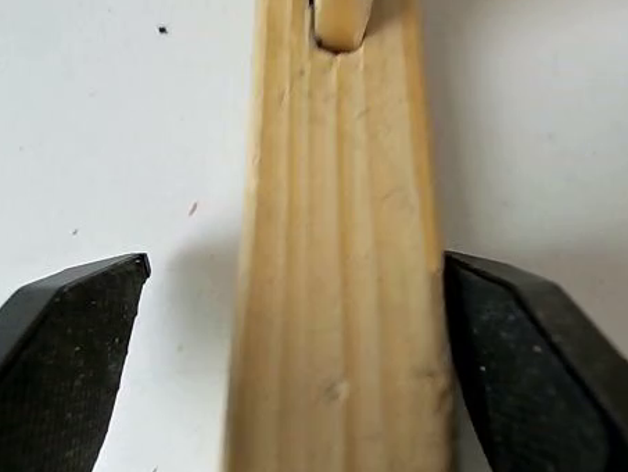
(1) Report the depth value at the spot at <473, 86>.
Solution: 121 millimetres
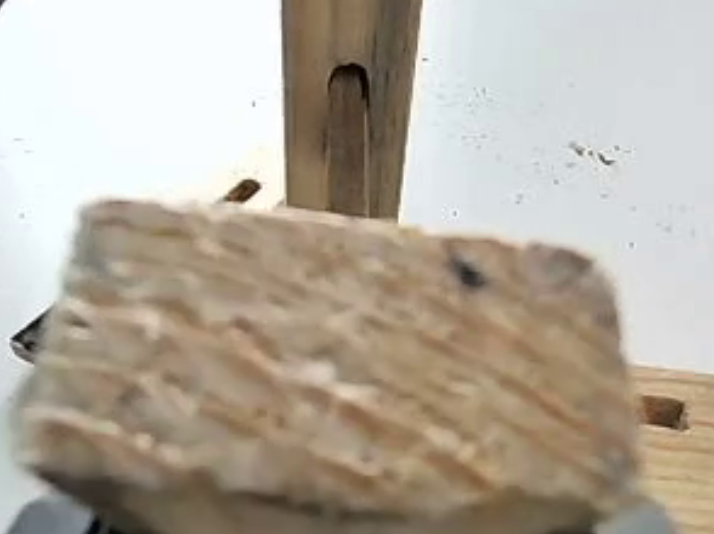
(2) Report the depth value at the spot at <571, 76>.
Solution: 533 millimetres
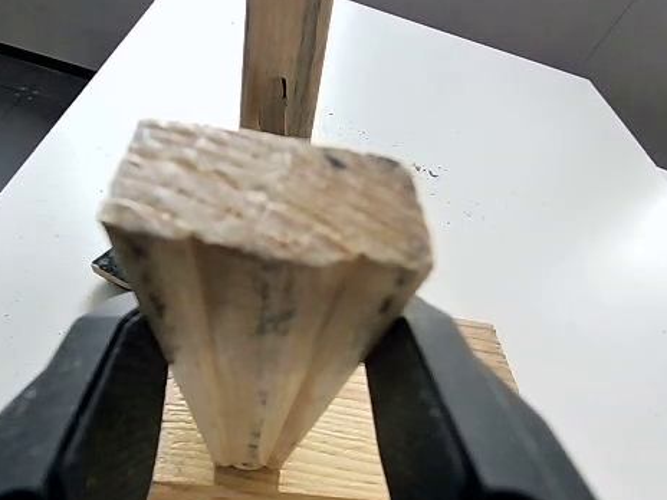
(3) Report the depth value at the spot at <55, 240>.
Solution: 279 millimetres
